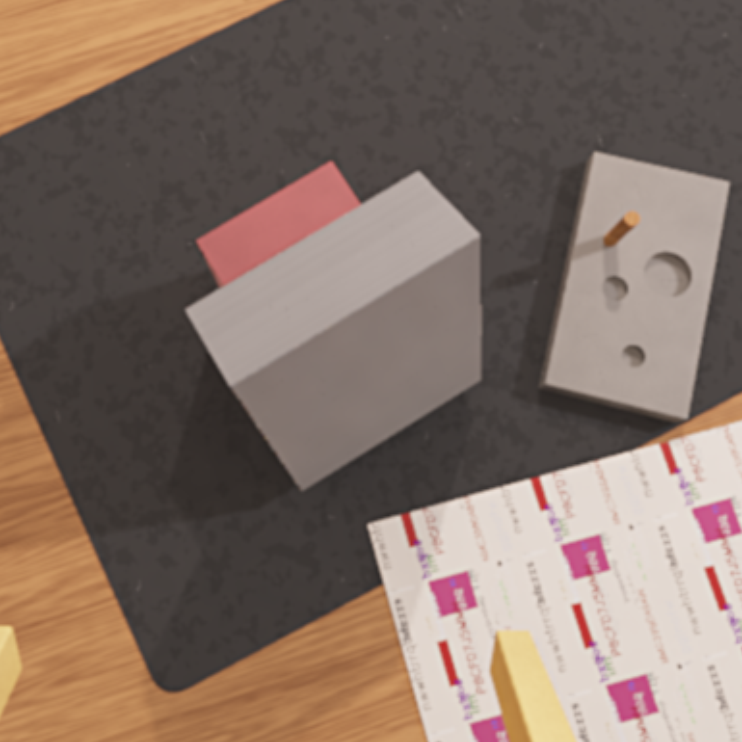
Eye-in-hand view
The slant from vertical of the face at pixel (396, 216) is 70°.
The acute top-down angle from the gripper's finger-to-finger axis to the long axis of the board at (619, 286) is 76°.
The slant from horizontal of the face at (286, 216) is 0°.
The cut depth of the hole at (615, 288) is 3 millimeters.
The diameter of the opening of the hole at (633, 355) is 11 millimeters.
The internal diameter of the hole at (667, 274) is 23 millimeters.
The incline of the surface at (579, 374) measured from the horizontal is 0°.
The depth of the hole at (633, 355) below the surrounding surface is 4 millimeters.
